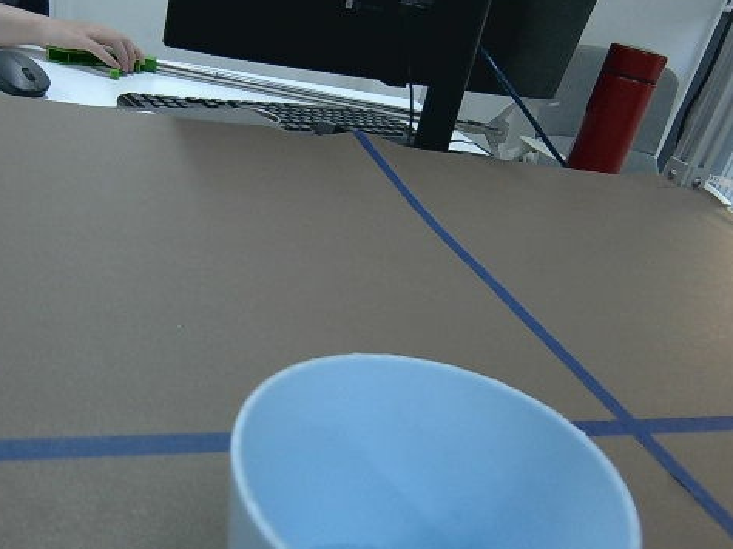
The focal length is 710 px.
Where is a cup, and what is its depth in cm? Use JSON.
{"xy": [428, 523], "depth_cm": 18.0}
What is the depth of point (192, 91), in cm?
102.3
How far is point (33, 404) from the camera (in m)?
0.252
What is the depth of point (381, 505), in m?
0.182
